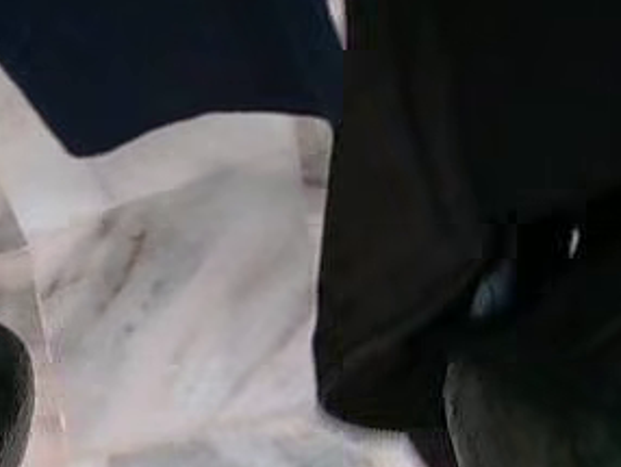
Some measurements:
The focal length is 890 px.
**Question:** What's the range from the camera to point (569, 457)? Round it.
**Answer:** Relative to the camera, point (569, 457) sits at a depth of 8 cm.

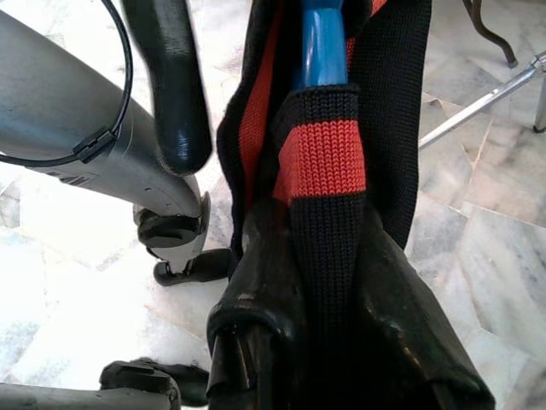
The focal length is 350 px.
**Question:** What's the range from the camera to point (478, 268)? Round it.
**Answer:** Relative to the camera, point (478, 268) sits at a depth of 83 cm.

